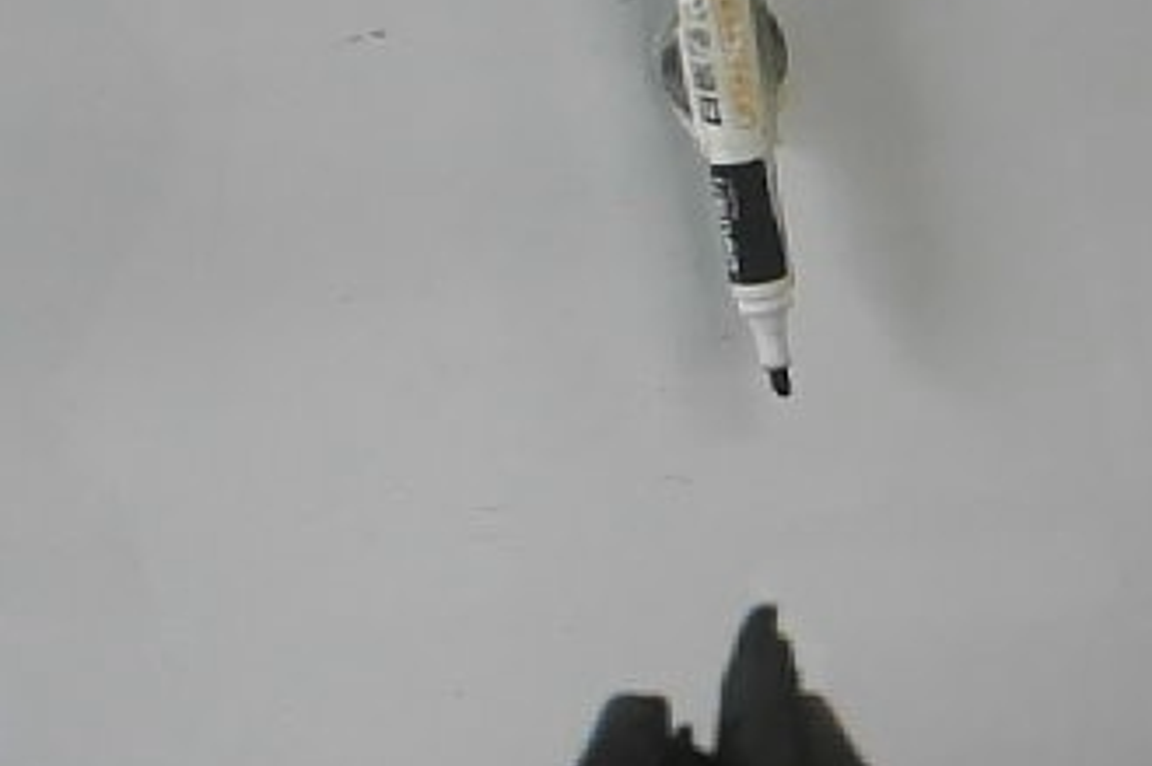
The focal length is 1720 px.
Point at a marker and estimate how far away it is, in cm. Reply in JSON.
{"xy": [726, 57], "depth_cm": 36.9}
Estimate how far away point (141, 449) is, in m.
0.420
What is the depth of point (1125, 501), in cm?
45.2
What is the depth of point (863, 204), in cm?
41.2
